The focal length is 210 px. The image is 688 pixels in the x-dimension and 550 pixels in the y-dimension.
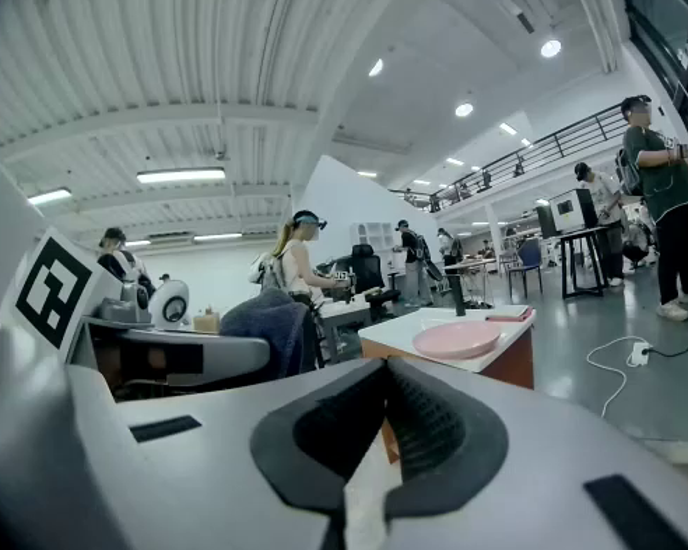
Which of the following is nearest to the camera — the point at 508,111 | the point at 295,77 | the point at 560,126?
the point at 295,77

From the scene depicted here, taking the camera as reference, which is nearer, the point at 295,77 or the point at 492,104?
the point at 295,77

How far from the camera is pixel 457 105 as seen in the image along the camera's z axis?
3825 millimetres

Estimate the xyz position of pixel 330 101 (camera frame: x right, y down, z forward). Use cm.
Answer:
(-19.5, -161.7, 165.3)

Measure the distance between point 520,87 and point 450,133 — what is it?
7.478 ft

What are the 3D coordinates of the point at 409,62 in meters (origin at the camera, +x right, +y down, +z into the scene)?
(1.061, -4.145, 2.836)

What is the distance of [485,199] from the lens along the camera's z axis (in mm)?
4517

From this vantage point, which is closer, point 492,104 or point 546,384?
point 546,384

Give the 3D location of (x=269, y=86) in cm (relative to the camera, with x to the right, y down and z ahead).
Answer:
(-82.8, -180.1, 162.9)

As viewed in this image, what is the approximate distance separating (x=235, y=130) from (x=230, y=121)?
43.2cm

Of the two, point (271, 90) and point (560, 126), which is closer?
point (271, 90)

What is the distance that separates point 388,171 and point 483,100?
328.7cm

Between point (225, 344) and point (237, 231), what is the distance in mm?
5105

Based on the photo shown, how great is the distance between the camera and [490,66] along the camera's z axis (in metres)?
2.52

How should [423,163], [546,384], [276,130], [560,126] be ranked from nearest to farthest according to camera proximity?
[546,384] → [276,130] → [560,126] → [423,163]

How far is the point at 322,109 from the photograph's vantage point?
187.6 centimetres

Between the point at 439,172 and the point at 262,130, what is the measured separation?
18.015ft

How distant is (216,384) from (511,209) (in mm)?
6040

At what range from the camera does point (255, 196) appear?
359.4cm

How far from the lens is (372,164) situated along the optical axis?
220.00 inches

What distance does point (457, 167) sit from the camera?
17.273ft

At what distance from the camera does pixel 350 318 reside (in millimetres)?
1706

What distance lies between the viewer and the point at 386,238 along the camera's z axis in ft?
13.60
